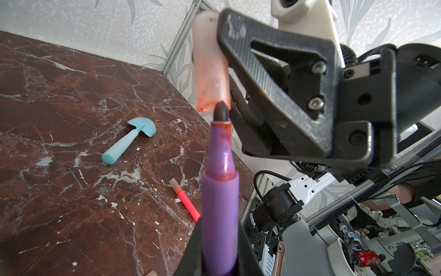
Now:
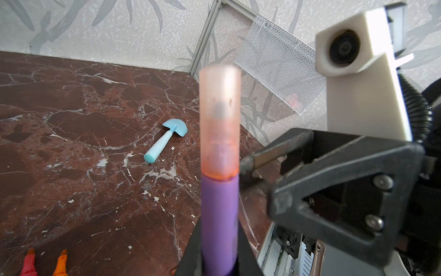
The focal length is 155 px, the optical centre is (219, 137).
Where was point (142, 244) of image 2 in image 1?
[91, 259]
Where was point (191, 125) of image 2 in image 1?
[161, 126]
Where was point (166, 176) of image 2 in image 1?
[128, 179]
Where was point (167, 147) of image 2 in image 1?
[131, 147]
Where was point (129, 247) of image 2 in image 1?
[74, 263]
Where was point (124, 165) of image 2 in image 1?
[75, 165]
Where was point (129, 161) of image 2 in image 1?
[82, 161]
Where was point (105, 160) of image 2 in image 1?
[48, 158]
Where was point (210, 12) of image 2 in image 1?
[188, 14]
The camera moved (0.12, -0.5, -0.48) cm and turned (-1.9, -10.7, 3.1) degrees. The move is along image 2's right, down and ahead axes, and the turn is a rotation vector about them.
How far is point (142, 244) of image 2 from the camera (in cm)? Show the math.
Match in image 1: (91, 259)
Lens distortion: small, but non-square pixels can throw off triangulation
Depth ~ 24.9 cm
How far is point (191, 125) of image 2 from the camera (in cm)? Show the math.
Match in image 1: (161, 126)
Lens distortion: small
With the camera's turn undone = (161, 126) rotated by (1.9, 10.7, -3.1) degrees = (191, 124)
Shift in y = 124 - 125 = -1 px, too small to triangulate
Depth ~ 53.6 cm
